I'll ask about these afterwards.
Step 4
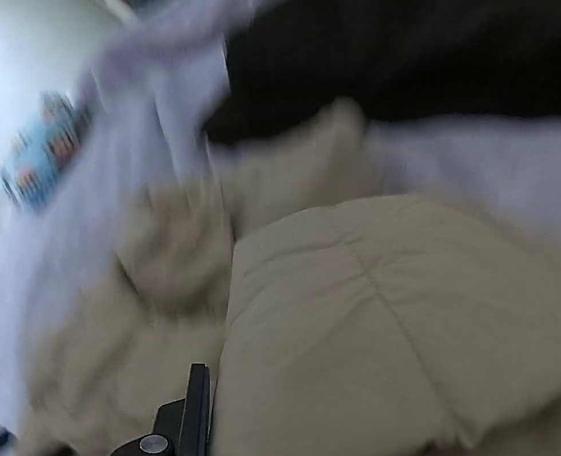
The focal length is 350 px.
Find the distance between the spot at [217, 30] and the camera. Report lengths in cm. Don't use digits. Fifty-seven centimetres
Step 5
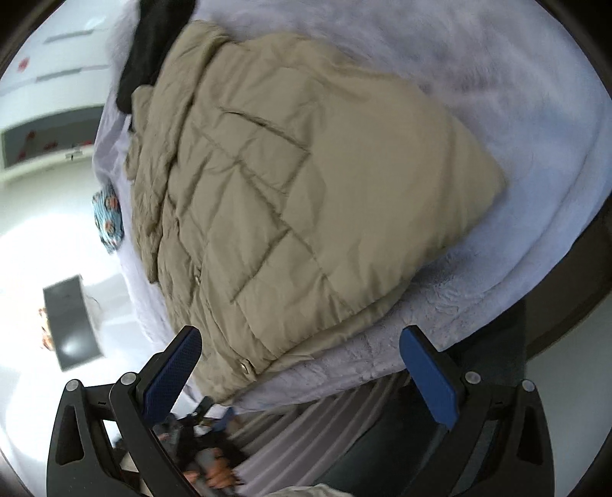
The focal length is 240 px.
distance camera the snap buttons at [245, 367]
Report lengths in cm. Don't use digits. Twenty-two centimetres
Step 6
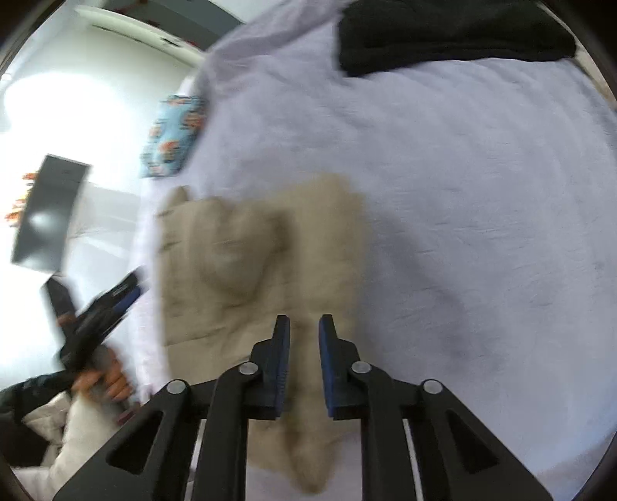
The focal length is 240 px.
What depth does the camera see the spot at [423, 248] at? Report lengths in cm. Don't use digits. Seventeen centimetres
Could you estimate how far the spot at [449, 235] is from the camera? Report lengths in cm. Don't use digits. Sixteen centimetres
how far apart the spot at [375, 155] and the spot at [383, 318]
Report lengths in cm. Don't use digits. Fourteen centimetres
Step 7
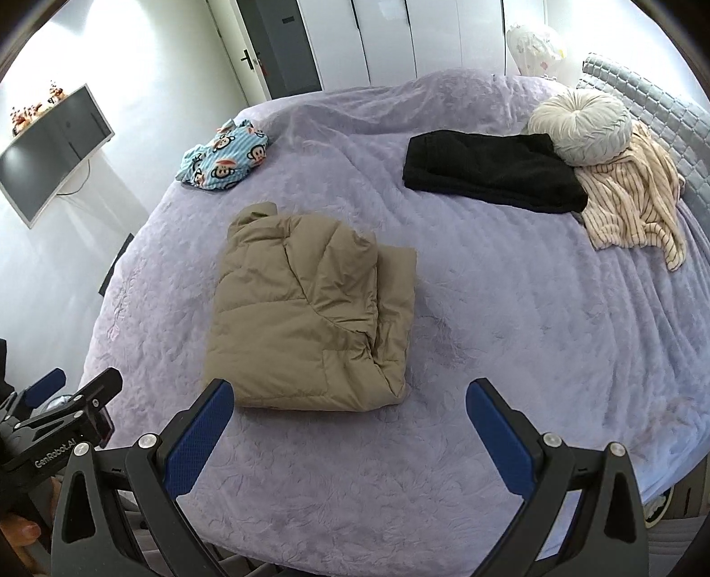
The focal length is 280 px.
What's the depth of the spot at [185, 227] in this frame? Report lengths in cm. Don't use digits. Fifty-seven centimetres
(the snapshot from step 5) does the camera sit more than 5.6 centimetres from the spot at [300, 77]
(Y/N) Y
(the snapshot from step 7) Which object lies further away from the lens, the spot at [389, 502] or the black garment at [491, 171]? The black garment at [491, 171]
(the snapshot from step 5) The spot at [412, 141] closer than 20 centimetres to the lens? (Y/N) Y
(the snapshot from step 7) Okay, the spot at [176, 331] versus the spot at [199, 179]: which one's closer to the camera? The spot at [176, 331]
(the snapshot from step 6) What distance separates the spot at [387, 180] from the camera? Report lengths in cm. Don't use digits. Eighteen centimetres
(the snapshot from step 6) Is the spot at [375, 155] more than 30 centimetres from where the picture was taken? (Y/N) N
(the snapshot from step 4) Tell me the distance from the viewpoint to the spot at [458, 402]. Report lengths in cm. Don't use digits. Seven centimetres
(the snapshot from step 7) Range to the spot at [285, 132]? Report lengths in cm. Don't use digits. Sixty-nine centimetres
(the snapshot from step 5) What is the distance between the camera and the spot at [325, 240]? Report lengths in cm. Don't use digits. Thirteen centimetres
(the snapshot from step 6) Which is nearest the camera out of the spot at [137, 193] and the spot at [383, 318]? The spot at [383, 318]
